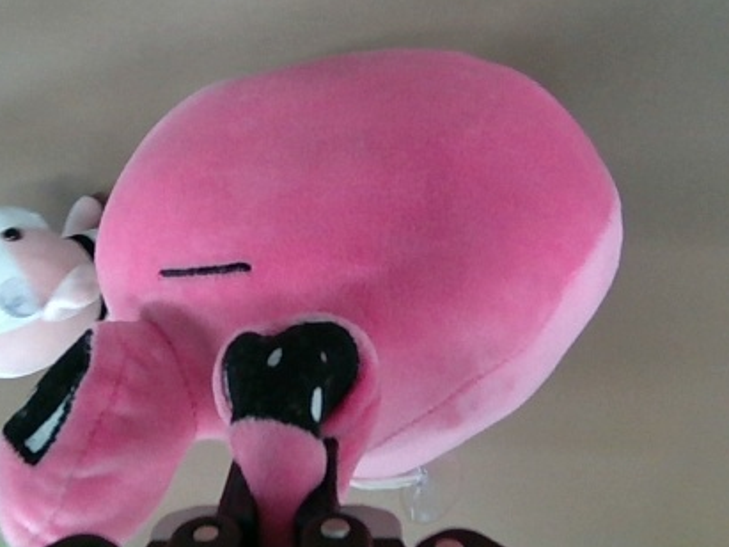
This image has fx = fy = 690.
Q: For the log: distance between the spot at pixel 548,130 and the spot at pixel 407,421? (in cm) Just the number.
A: 10.7
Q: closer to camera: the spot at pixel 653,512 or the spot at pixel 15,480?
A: spot at pixel 15,480
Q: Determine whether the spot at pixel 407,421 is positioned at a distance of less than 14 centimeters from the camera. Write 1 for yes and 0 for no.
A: 0
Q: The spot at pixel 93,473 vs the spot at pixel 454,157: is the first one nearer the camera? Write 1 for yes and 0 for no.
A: 1
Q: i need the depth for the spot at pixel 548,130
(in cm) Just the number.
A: 22.5
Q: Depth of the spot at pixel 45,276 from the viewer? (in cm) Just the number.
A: 41.3
